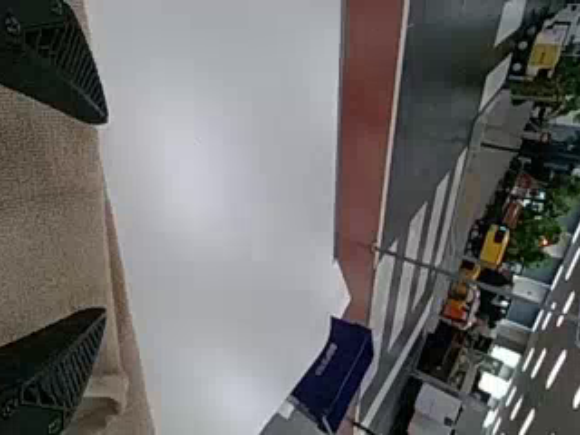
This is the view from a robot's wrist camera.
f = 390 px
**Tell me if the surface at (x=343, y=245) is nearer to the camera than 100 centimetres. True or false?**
false

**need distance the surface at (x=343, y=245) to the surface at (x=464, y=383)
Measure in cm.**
approx. 721.5 centimetres

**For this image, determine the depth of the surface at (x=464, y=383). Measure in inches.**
approx. 340.9 inches

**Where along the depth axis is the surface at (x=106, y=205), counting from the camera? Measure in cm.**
approx. 24.6 centimetres

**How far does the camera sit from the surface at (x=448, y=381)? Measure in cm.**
approx. 872.6 centimetres

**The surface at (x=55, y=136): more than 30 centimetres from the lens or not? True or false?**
false

